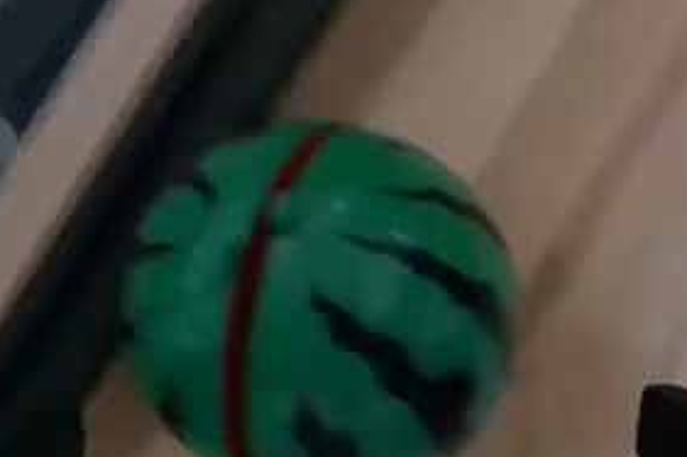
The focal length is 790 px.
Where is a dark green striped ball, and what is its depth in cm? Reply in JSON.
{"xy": [321, 309], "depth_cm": 10.1}
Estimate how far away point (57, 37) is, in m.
0.54
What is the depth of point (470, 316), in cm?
10.7
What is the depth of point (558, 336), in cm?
15.6
